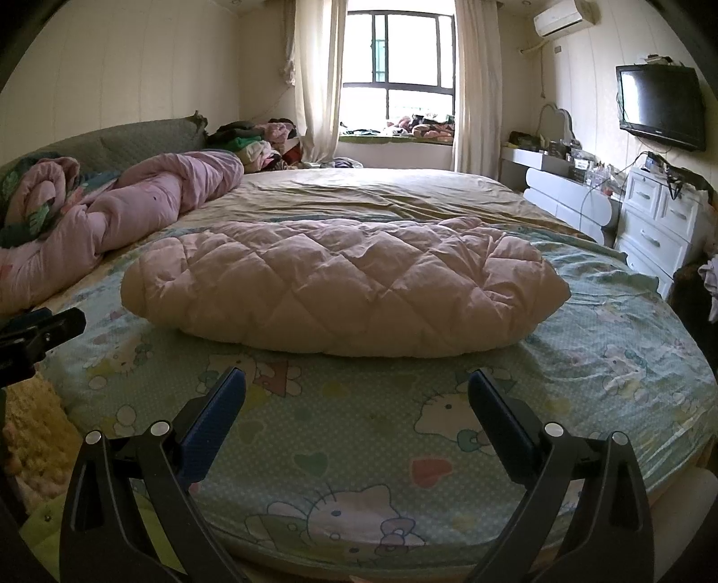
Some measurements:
Of the spot at pixel (442, 156) and the spot at pixel (411, 491), the shallower in depth is the spot at pixel (411, 491).
In this image, the depth of the spot at pixel (212, 480) is roughly 0.2 m.
The z-distance from the camera to the spot at pixel (324, 141) is 2.4 m.
